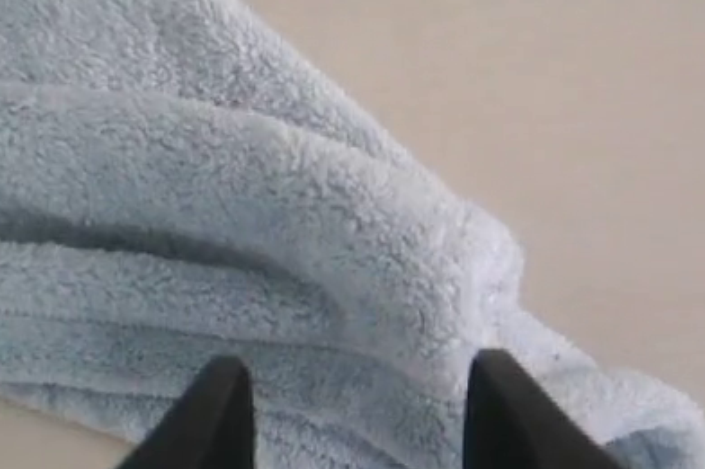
how far ahead along the gripper direction is the towel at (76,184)
Answer: ~13.2 centimeters
How big is the sideways gap from the hand to the towel, and which way?
Answer: 7.7 centimeters left
